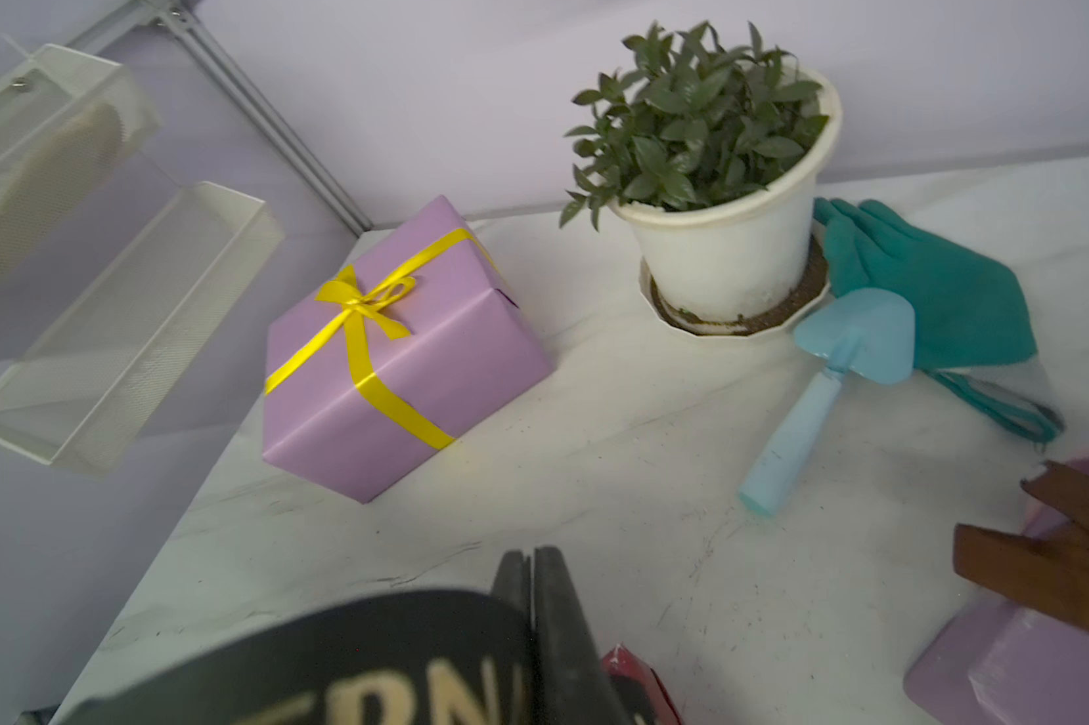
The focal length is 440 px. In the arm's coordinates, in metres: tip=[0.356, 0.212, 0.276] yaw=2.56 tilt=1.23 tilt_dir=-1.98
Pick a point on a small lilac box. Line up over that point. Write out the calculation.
Small lilac box: pixel (1030, 674)
Spot straight below the gripper: (701, 686)
Offset right in the image ≈ 0.133 m
Offset up in the image ≈ -0.004 m
Image right, in the arm's axes = (cos(yaw), sin(yaw)) = (cos(2.56), sin(2.56)) = (-0.836, 0.549)
Image up, in the arm's axes = (-sin(yaw), cos(yaw)) = (-0.549, -0.836)
Move = offset right × image right + offset up × image up = 0.133 × (-0.836, 0.549) + (-0.004) × (-0.549, -0.836) = (-0.109, 0.076) m
Goal = tip + move = (0.356, 0.212) + (-0.109, 0.076) = (0.247, 0.288) m
Length of the move = √((-0.109)² + 0.076²) = 0.133 m
Lined up before moving (within 0.02 m)? 0.133 ≥ 0.02, so no
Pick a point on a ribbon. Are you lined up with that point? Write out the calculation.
Ribbon: pixel (363, 362)
Spot straight below the gripper: (701, 686)
Offset right in the image ≈ -0.208 m
Offset up in the image ≈ 0.196 m
Image right, in the arm's axes = (cos(yaw), sin(yaw)) = (cos(2.56), sin(2.56)) = (-0.836, 0.549)
Image up, in the arm's axes = (-sin(yaw), cos(yaw)) = (-0.549, -0.836)
Move = offset right × image right + offset up × image up = -0.208 × (-0.836, 0.549) + 0.196 × (-0.549, -0.836) = (0.066, -0.278) m
Goal = tip + move = (0.356, 0.212) + (0.066, -0.278) = (0.422, -0.066) m
Length of the move = √(0.066² + (-0.278)²) = 0.286 m
Lined up (within 0.02 m)? 0.286 ≥ 0.02, so no
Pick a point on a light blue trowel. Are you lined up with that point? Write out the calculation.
Light blue trowel: pixel (820, 400)
Spot straight below the gripper: (701, 686)
Offset right in the image ≈ 0.119 m
Offset up in the image ≈ 0.143 m
Image right, in the arm's axes = (cos(yaw), sin(yaw)) = (cos(2.56), sin(2.56)) = (-0.836, 0.549)
Image up, in the arm's axes = (-sin(yaw), cos(yaw)) = (-0.549, -0.836)
Move = offset right × image right + offset up × image up = 0.119 × (-0.836, 0.549) + 0.143 × (-0.549, -0.836) = (-0.178, -0.054) m
Goal = tip + move = (0.356, 0.212) + (-0.178, -0.054) = (0.178, 0.158) m
Length of the move = √((-0.178)² + (-0.054)²) = 0.186 m
Lined up (within 0.02 m)? 0.186 ≥ 0.02, so no
